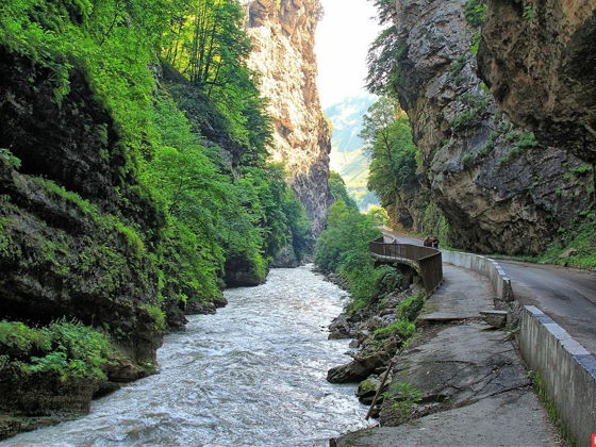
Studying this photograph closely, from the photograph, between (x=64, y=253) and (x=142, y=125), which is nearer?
(x=64, y=253)

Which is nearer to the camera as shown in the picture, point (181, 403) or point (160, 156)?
point (181, 403)

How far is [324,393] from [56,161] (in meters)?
8.40

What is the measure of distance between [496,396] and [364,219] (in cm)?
3010

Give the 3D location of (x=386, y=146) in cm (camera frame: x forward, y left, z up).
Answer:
(5615, -1149, 995)

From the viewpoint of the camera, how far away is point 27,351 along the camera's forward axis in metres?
7.78

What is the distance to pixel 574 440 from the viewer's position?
4128 millimetres

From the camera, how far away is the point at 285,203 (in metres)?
67.9

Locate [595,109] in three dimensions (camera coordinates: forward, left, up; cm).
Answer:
(1133, -785, 302)

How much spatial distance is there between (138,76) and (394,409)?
14.5 meters

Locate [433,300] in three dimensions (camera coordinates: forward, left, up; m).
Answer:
(14.50, -4.54, -2.58)

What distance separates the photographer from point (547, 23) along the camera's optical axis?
38.0ft

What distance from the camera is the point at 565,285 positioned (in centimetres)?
1419

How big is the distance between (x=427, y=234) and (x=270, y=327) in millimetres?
33442

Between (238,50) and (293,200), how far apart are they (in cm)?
3525

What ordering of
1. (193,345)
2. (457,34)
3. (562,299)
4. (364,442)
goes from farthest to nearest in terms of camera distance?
1. (457,34)
2. (193,345)
3. (562,299)
4. (364,442)

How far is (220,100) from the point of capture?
3848 cm

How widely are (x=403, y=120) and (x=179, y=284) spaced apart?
48.6 meters

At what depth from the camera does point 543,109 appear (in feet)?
44.4

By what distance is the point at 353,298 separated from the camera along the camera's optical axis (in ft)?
90.0

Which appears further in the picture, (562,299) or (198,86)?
(198,86)

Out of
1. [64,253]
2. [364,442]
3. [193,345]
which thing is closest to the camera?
[364,442]

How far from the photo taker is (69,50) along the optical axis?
34.6ft
